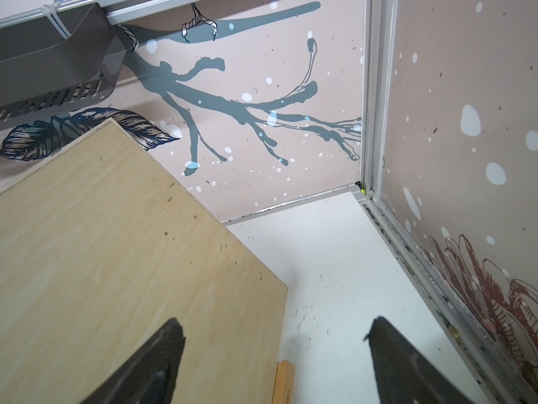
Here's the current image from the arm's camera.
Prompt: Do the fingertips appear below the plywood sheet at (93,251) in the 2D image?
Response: yes

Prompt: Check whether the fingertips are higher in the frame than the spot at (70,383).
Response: yes

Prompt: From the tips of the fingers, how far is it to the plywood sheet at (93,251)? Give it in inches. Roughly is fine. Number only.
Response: 6

